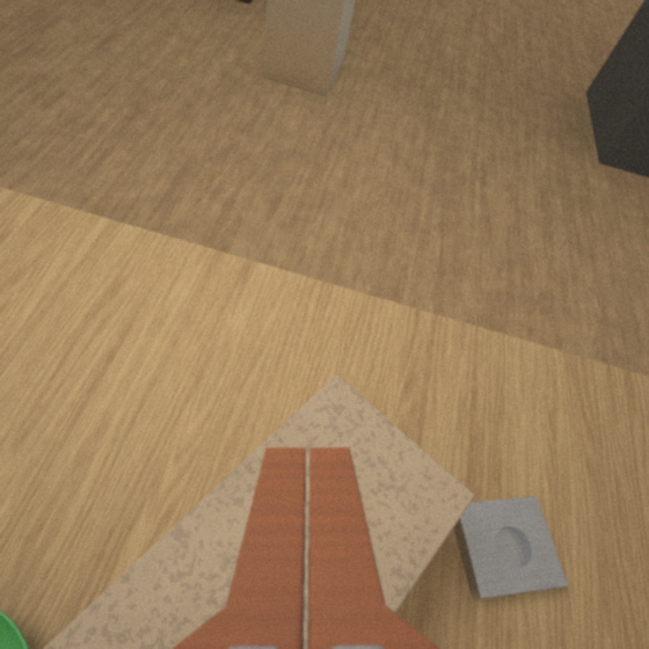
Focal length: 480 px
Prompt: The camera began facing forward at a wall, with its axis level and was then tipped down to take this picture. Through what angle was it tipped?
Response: approx. 54°

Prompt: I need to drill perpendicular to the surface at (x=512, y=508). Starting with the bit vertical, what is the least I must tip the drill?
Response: approx. 0°

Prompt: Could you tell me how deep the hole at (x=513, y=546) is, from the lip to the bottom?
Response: approx. 0.5cm

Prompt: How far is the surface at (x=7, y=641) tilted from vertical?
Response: approx. 49°

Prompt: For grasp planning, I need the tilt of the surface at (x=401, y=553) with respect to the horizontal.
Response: approx. 0°

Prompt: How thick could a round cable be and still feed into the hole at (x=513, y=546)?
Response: approx. 2.4cm

